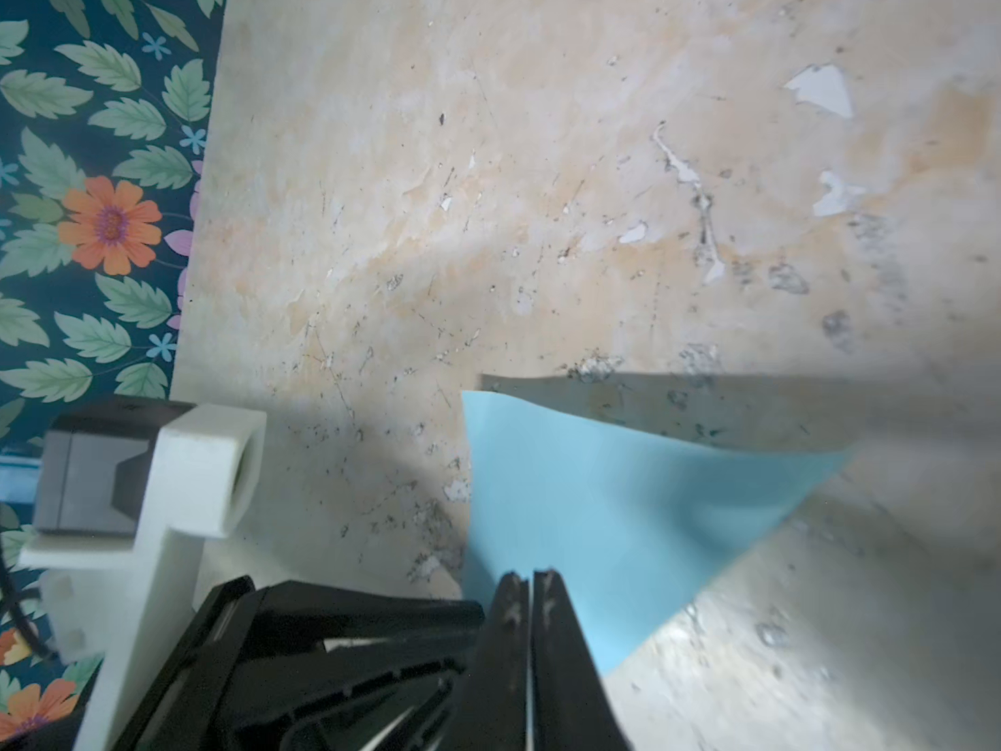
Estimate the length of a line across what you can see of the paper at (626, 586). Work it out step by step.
Real size ≈ 7.2 cm
Edges: (612, 668), (652, 434)
Size in pixels = √((652 − 612)² + (668 − 434)²) = 237 px
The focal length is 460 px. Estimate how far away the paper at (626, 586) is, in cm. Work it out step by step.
Depth = focal length × real size / size in pixels = 460 × 7.2 / 237 = 14.0 cm
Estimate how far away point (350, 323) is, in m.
0.28
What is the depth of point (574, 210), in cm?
17.7
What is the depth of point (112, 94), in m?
0.55
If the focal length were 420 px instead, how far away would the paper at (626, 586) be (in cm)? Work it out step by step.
Depth = focal length × real size / size in pixels = 420 × 7.2 / 237 = 12.8 cm
